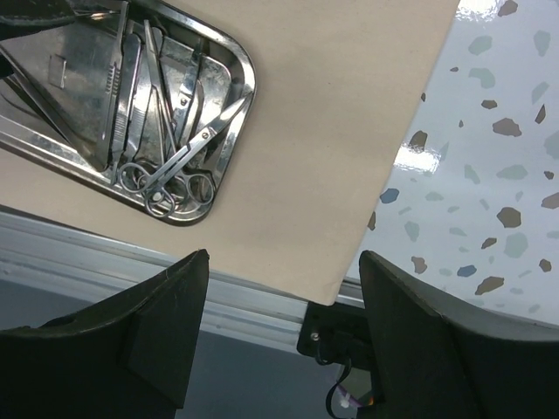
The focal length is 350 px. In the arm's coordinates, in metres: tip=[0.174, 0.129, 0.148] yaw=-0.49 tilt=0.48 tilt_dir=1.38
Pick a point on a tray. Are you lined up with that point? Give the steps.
Tray: pixel (65, 58)
Where the gripper would land: (311, 167)
Offset right in the image ≈ -0.193 m
Offset up in the image ≈ 0.081 m
Image right, in the arm's axes = (cos(yaw), sin(yaw)) = (cos(-0.49), sin(-0.49)) = (0.882, -0.471)
Image up, in the arm's axes = (-sin(yaw), cos(yaw)) = (0.471, 0.882)
Move = offset right × image right + offset up × image up = -0.193 × (0.882, -0.471) + 0.081 × (0.471, 0.882) = (-0.132, 0.162) m
New position = tip + move = (0.174, 0.129) + (-0.132, 0.162) = (0.042, 0.291) m
Distance to move = √((-0.132)² + 0.162²) = 0.209 m
Lined up (within 0.02 m)? 0.209 ≥ 0.02, so no
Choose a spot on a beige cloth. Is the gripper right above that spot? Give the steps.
Beige cloth: pixel (344, 65)
Where the gripper would land: (311, 167)
Offset right in the image ≈ 0.021 m
Offset up in the image ≈ 0.076 m
Image right, in the arm's axes = (cos(yaw), sin(yaw)) = (cos(-0.49), sin(-0.49)) = (0.882, -0.471)
Image up, in the arm's axes = (-sin(yaw), cos(yaw)) = (0.471, 0.882)
Move = offset right × image right + offset up × image up = 0.021 × (0.882, -0.471) + 0.076 × (0.471, 0.882) = (0.054, 0.057) m
New position = tip + move = (0.174, 0.129) + (0.054, 0.057) = (0.228, 0.186) m
Distance to move = √(0.054² + 0.057²) = 0.079 m
Lined up (within 0.02 m)? 0.079 ≥ 0.02, so no
